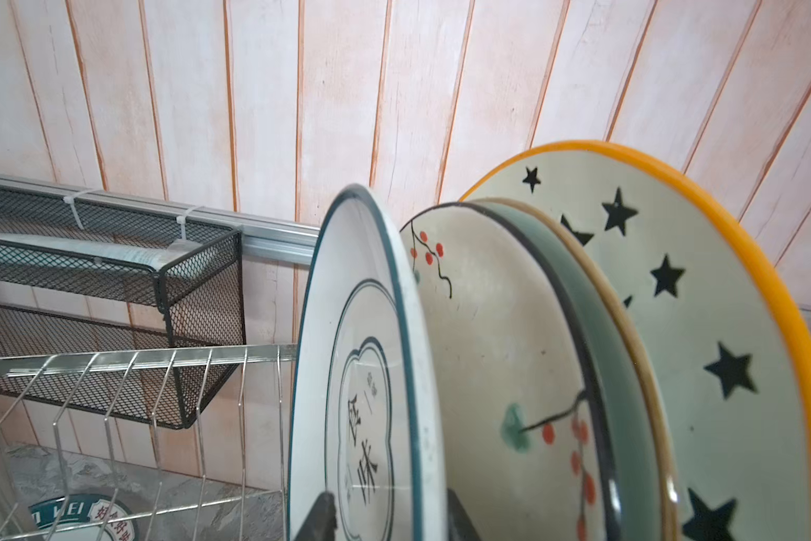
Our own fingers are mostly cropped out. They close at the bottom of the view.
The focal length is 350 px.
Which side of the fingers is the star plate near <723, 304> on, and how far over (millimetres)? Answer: Roughly 85mm to the right for the star plate near <723, 304>.
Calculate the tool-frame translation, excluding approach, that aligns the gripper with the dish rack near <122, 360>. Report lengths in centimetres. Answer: The alignment correction needed for the dish rack near <122, 360> in the end effector's frame is 18.6cm to the left and 5.0cm down.
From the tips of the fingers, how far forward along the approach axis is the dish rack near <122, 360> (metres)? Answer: Around 0.140m to go.
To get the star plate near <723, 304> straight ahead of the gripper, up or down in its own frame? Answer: For pointing at the star plate near <723, 304>, the required vertical shift in the tool frame is up.
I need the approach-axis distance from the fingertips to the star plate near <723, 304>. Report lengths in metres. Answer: Roughly 0.019m.
